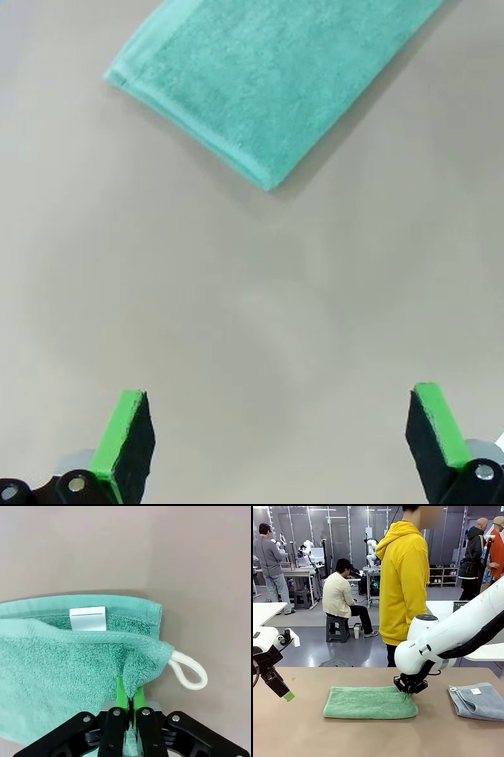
20 cm — is the green towel @ column 283, row 52 closer than that to the camera?
=> no
From this vantage point, how far off is pixel column 410, row 110? Answer in a sentence.
=> From the viewpoint of this photo, pixel column 410, row 110 is 32.7 cm away.
Taking depth into account, what's the distance between the green towel @ column 283, row 52 and pixel column 157, row 162? Answer in a sentence.
=> The segment joining the green towel @ column 283, row 52 and pixel column 157, row 162 has a length of 12.6 cm.
depth of pixel column 204, row 13
Answer in a sentence.
=> Seen from the camera, pixel column 204, row 13 lies at a depth of 34.4 cm.
